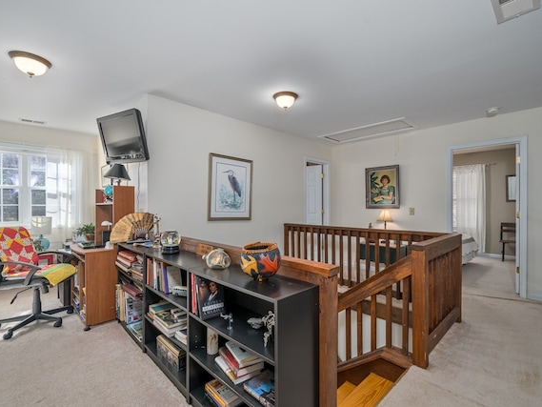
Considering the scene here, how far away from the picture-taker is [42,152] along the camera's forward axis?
4.45m

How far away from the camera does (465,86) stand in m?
2.90

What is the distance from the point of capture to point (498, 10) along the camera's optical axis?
5.81ft

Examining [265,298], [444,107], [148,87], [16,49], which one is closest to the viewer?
[265,298]

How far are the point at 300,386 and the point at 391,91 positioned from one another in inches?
120

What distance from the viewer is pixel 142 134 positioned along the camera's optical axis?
2.98 m

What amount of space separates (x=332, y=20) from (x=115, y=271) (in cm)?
312

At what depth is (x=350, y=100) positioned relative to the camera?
3.30 m

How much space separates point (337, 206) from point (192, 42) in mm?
4183

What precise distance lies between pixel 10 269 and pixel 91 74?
230cm

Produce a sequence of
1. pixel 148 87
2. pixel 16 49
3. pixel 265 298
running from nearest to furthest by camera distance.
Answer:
1. pixel 265 298
2. pixel 16 49
3. pixel 148 87

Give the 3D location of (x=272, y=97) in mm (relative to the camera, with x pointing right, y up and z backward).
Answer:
(22, 1254, -3180)

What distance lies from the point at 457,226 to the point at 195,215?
659 centimetres

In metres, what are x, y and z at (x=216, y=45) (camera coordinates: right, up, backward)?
(-0.44, 1.28, -2.16)

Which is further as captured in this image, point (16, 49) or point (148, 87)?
point (148, 87)

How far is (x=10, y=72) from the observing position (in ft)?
8.56

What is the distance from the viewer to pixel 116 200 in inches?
123

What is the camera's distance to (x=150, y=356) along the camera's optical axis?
7.43ft

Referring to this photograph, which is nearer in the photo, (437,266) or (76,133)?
(437,266)

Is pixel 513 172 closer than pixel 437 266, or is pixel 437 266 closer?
pixel 437 266

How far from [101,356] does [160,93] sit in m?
2.73

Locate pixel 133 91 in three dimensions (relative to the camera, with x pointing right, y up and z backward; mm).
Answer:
(-1584, 1286, -3085)

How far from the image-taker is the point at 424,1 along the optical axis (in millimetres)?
1698
